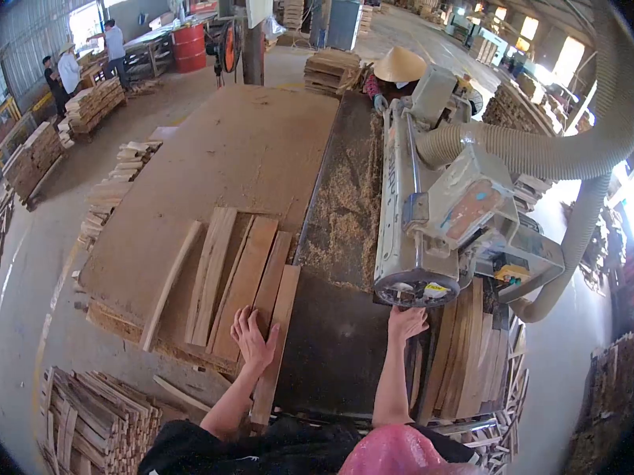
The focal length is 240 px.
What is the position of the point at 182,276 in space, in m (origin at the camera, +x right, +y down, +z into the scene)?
(-0.420, 0.127, 0.672)

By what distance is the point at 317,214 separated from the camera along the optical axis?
842 millimetres

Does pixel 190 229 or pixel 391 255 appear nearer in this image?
pixel 391 255

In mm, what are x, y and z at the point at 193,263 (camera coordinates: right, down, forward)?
(-389, 86, 696)

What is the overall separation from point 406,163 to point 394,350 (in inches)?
22.73

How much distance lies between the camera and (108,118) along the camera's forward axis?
1.85 meters

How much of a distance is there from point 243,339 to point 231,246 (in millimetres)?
303

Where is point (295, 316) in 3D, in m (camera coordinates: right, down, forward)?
(-0.059, 0.228, 0.670)

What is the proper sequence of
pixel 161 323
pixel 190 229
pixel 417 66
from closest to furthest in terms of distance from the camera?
1. pixel 161 323
2. pixel 190 229
3. pixel 417 66

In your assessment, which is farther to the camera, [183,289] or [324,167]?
[324,167]

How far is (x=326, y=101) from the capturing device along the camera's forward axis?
4.273 ft

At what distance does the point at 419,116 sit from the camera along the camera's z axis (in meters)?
0.86

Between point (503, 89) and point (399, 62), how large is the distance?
1.20 meters

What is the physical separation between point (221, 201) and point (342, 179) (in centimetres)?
46.9

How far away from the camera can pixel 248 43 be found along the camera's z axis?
4.103 ft

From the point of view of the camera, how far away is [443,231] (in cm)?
56.0

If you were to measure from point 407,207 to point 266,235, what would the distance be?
442 mm

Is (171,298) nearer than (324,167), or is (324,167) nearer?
(171,298)

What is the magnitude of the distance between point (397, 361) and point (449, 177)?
0.47m

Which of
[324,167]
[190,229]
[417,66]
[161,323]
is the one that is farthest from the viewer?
[417,66]

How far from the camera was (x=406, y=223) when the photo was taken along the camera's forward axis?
1.981 ft

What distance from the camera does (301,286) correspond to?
71.8cm

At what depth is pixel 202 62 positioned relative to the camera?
2.76 meters
